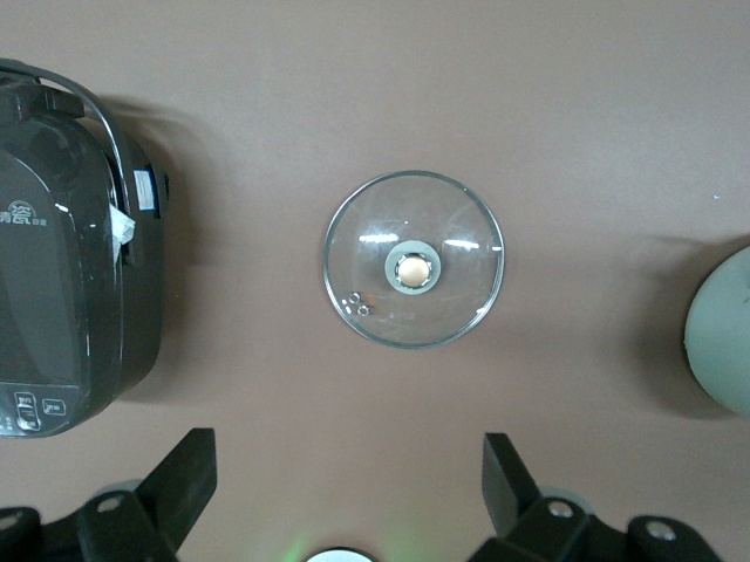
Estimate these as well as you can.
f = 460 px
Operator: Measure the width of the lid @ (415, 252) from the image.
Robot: approximately 23.9 centimeters
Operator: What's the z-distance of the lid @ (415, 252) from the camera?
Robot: approximately 56.1 centimeters
